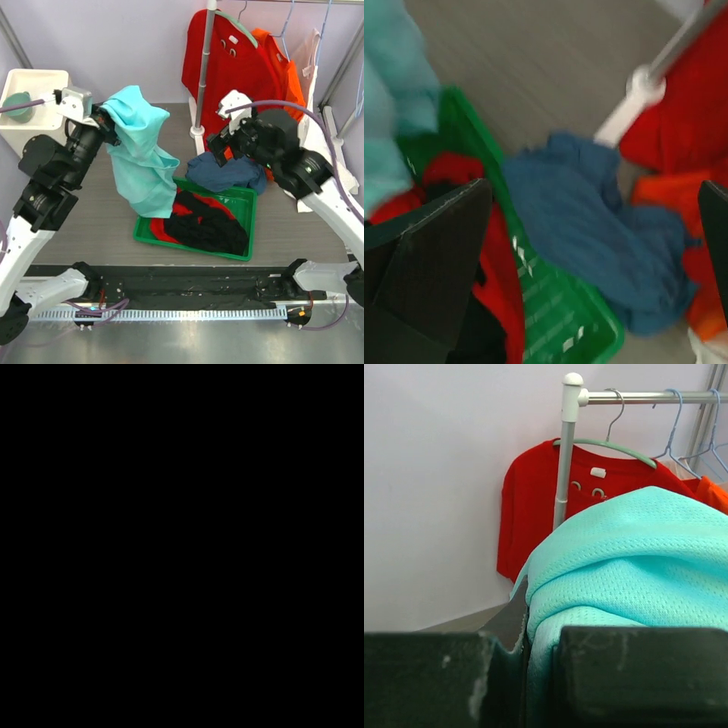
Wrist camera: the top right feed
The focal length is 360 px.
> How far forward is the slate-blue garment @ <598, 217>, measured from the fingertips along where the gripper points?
The slate-blue garment @ <598, 217> is 4.4 inches ahead.
